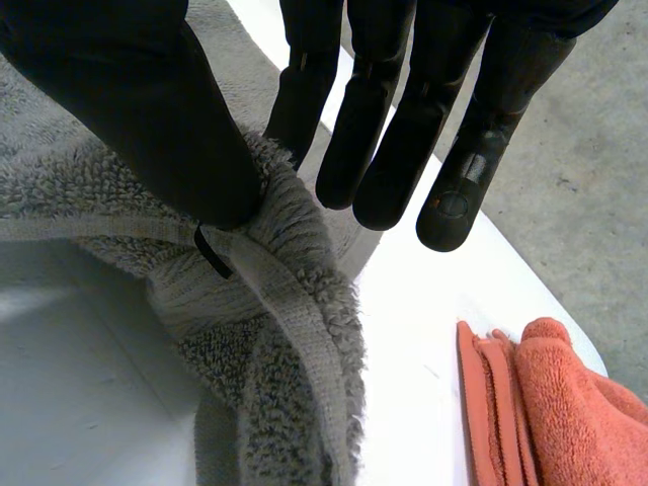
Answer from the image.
What's the difference between how far point x=601, y=114 is and how far point x=557, y=404 is from the camera (cm)?
25.1
What's the difference between how far point x=365, y=312 is and how far point x=487, y=130 is from the camera (cm)?
14.2
What's the difference between how far point x=142, y=294 is and how far point x=181, y=467 is from the camera (cm)?
2.7
what depth is point x=139, y=365 at
I need it in cm.
15.0
If I drew a straight line from point x=365, y=312 to point x=601, y=114, how long would it be (cm)?
44.9
How far from point x=487, y=130 is point x=557, y=404 (cm)?
20.8
